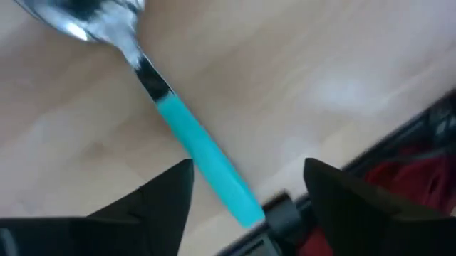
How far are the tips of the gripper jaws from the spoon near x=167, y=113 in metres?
0.047 meters

